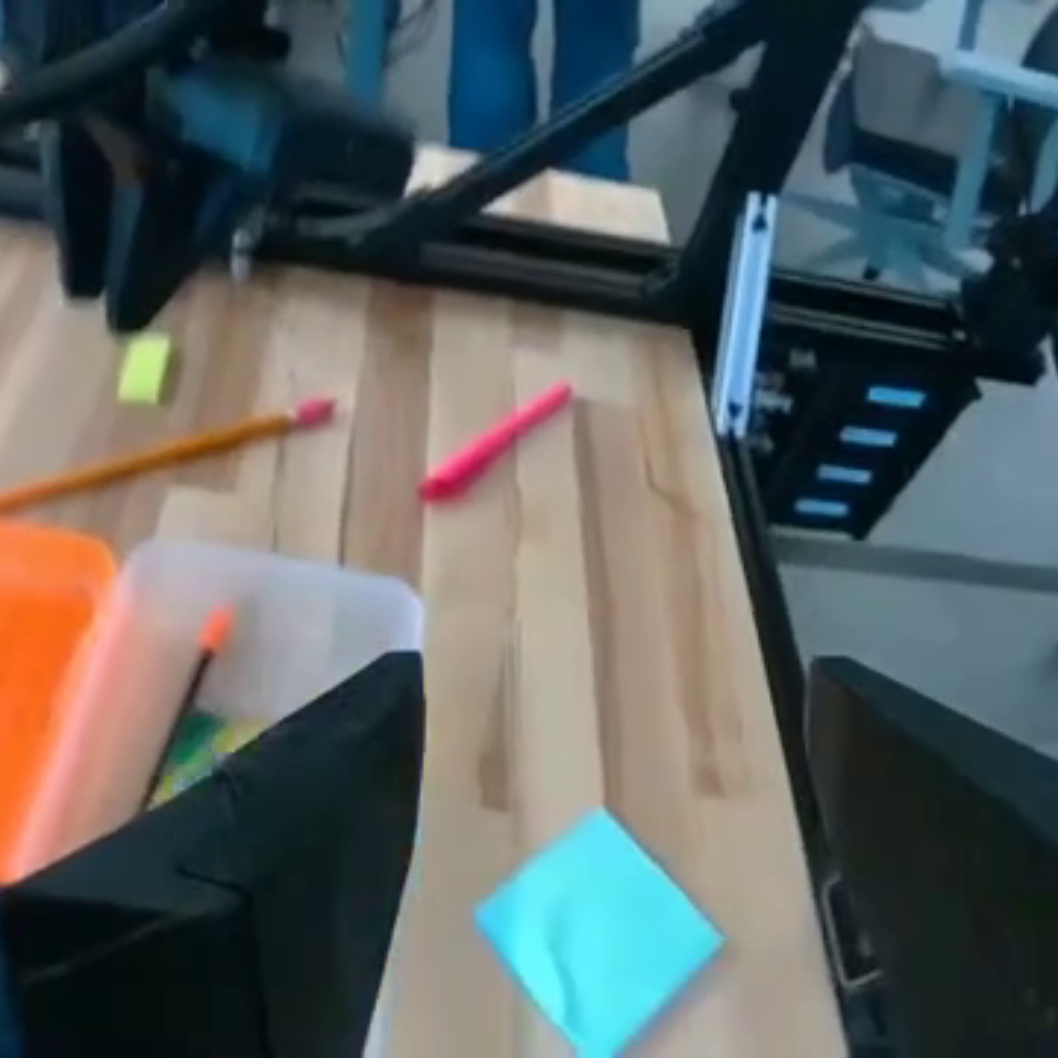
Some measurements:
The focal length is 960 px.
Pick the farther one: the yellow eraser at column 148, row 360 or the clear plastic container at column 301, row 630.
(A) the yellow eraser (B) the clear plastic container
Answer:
A
